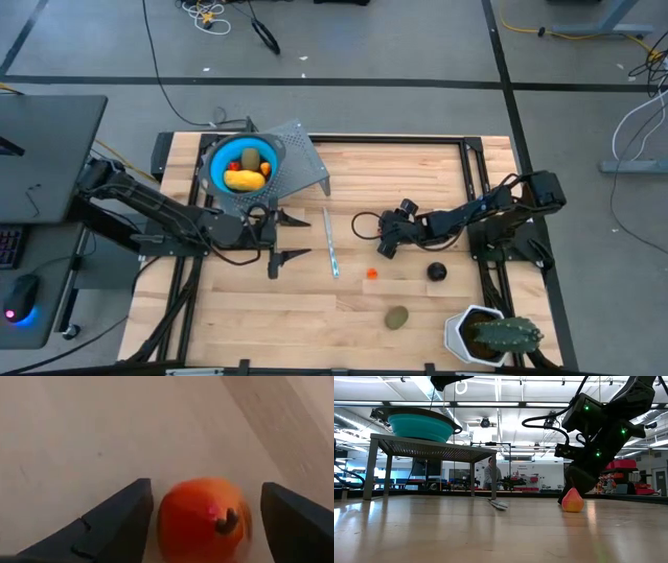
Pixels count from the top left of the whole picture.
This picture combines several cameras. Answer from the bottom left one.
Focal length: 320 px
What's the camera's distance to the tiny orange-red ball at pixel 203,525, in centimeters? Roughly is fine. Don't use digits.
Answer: Nine centimetres
